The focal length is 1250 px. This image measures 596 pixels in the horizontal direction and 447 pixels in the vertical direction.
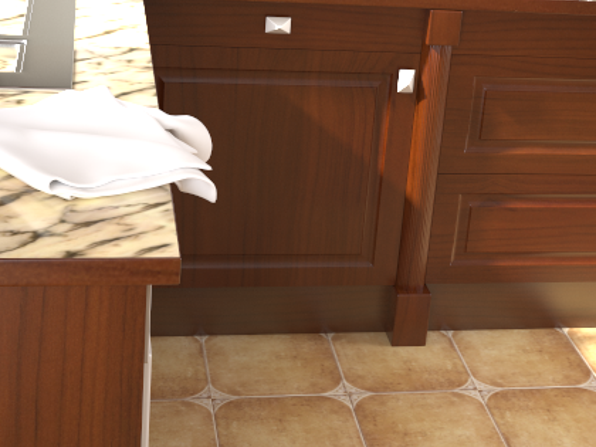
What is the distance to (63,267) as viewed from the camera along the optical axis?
130 cm

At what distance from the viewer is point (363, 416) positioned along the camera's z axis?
8.42ft

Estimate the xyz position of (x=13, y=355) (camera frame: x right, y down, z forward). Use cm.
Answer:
(-29, 14, 134)

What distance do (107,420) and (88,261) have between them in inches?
7.7

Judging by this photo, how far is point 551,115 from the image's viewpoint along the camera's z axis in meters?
2.70

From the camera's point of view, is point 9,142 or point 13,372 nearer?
point 13,372

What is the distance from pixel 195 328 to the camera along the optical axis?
9.23 feet

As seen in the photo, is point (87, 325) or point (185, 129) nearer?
point (87, 325)

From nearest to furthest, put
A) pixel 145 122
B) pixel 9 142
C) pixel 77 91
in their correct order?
pixel 9 142 < pixel 145 122 < pixel 77 91

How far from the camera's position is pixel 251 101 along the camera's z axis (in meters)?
2.59

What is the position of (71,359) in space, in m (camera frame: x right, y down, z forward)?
(-0.24, 0.14, 1.35)

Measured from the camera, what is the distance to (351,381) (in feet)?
8.82

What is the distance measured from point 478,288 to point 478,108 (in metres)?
0.45

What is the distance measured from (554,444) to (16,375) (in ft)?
4.73

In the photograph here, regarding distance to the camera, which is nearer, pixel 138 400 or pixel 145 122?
pixel 138 400

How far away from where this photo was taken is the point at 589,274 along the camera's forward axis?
9.48 feet

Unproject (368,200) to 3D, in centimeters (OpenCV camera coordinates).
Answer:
(15, -5, 273)

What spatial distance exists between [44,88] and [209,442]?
93 centimetres

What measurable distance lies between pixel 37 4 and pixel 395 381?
3.62 feet

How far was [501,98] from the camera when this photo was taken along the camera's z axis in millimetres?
2670

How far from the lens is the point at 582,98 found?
270 centimetres

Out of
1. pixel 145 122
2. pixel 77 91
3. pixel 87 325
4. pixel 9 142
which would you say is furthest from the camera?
pixel 77 91

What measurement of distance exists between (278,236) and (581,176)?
690mm
